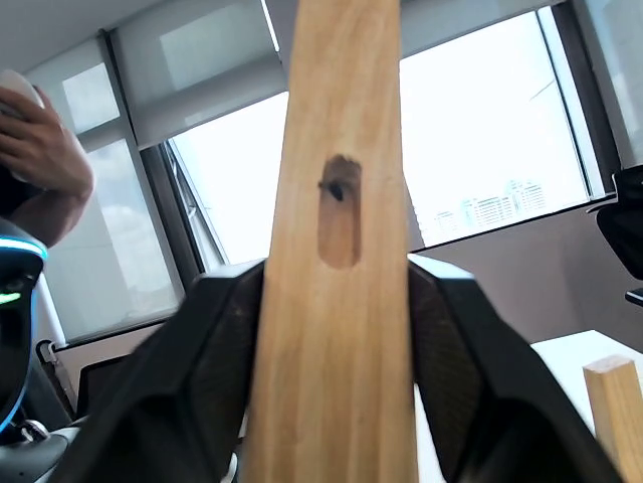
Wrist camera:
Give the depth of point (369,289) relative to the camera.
78 mm

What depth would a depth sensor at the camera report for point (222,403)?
64 mm

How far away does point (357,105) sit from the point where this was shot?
92 mm

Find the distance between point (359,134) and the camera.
89 mm

